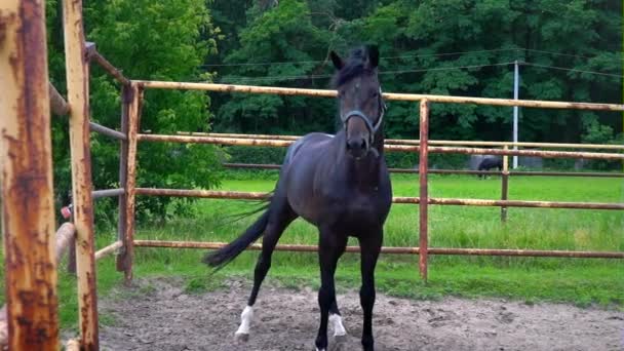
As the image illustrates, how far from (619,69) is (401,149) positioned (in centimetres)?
3127

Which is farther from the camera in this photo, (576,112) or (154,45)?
(576,112)

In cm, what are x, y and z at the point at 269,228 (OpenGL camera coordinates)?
(-31, -38, -477)

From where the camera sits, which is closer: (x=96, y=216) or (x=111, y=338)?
(x=111, y=338)

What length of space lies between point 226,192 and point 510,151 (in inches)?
95.0

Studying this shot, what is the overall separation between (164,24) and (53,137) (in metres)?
1.90

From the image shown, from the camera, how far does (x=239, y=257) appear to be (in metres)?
6.12

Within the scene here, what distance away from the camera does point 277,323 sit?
4.47 meters

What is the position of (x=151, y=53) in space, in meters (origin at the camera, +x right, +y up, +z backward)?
(-1.70, 1.28, -7.02)

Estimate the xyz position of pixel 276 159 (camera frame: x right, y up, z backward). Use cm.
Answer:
(-97, 44, -1830)

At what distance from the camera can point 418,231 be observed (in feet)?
21.3

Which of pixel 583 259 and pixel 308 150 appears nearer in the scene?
pixel 308 150

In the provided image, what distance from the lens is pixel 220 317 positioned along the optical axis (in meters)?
4.57

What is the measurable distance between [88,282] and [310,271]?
390 centimetres

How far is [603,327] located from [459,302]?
1014 millimetres

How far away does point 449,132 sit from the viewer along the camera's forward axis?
3359 cm

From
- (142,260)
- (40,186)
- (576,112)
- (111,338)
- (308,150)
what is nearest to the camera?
(40,186)

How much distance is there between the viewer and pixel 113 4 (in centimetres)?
680

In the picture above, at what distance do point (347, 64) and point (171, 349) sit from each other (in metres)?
1.89

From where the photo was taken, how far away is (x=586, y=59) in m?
34.6

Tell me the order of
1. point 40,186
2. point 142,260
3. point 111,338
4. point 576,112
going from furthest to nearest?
point 576,112, point 142,260, point 111,338, point 40,186

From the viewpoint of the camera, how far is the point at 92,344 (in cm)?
183

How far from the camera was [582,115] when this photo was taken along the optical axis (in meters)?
32.8
